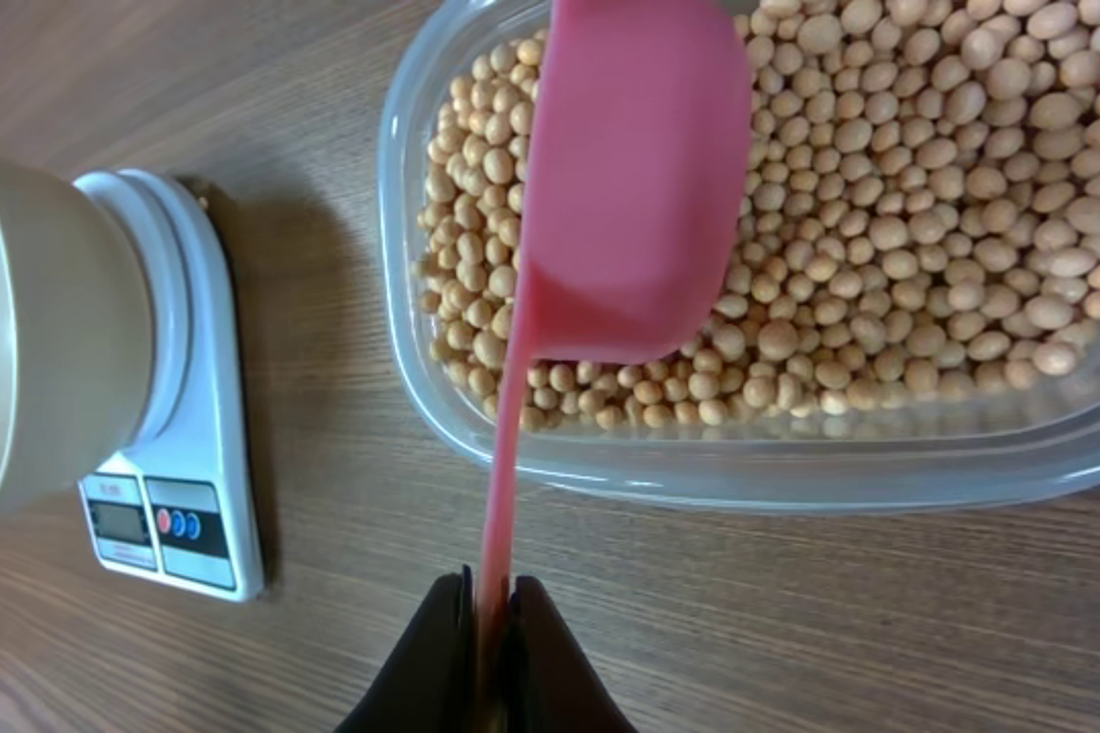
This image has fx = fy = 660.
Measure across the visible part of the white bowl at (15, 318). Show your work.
Physical size: about 13.9 cm
Edge pixels: (14, 163), (14, 508)
Size in pixels = 508 - 163 = 345 px
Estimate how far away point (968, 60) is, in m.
0.125
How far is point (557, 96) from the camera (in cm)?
10.5
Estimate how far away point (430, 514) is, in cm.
26.2
